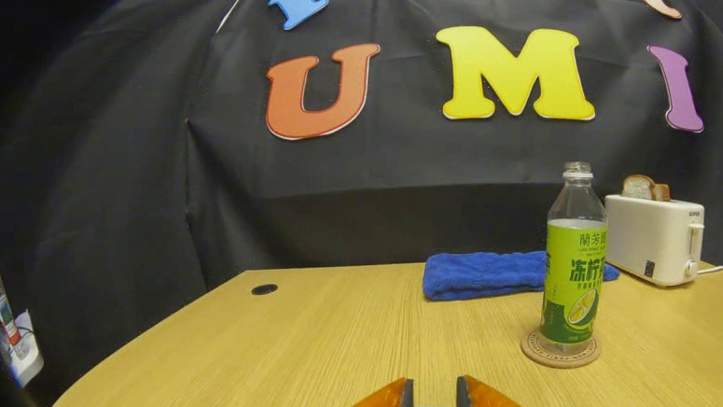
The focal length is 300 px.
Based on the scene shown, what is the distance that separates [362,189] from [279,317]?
340mm

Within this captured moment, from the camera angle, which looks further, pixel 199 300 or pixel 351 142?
pixel 351 142

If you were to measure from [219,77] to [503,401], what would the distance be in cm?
100.9

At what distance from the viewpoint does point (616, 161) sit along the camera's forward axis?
45.7cm

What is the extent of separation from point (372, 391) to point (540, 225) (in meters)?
0.49

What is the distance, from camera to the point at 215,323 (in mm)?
386

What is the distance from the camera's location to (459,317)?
0.33 metres

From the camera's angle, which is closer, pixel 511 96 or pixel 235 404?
pixel 235 404

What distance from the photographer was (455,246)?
569 millimetres

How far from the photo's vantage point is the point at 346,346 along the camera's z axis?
11.49 inches

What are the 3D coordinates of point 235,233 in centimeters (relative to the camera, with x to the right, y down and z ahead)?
(-33.6, 7.3, 74.0)

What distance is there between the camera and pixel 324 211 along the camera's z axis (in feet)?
2.15

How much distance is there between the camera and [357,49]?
2.217 feet

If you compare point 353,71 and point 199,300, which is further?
point 353,71

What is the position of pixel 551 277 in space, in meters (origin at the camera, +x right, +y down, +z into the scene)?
(0.165, 0.069, 0.213)

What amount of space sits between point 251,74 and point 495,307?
88.5 centimetres

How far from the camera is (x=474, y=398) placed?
99 millimetres

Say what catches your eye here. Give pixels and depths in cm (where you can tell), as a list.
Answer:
- bench [283, 357]: 27.7 cm
- water bottle [574, 264]
- coaster [560, 351]: 19.7 cm
